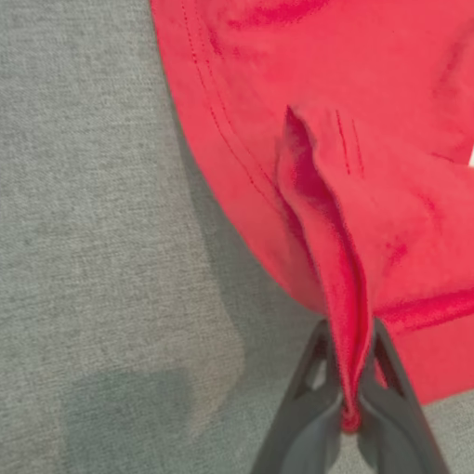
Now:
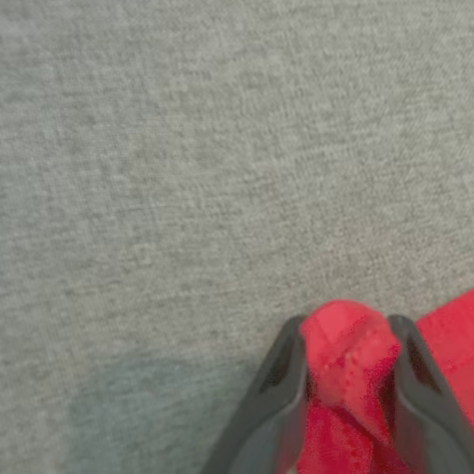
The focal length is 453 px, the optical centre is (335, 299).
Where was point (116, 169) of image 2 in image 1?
[94, 63]
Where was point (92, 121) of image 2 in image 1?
[82, 37]
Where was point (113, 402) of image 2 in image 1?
[89, 175]
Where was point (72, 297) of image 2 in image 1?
[69, 123]
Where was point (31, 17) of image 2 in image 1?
out of view
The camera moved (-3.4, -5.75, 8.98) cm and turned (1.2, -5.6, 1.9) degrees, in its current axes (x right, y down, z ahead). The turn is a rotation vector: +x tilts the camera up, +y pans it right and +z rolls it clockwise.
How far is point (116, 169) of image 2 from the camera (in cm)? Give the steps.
Same point in image 1: (94, 63)
Lens distortion: too large to triangulate
Estimated depth ≈ 8.9 cm
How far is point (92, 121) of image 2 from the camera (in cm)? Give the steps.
Same point in image 1: (82, 37)
Lens distortion: too large to triangulate
Estimated depth ≈ 9.0 cm
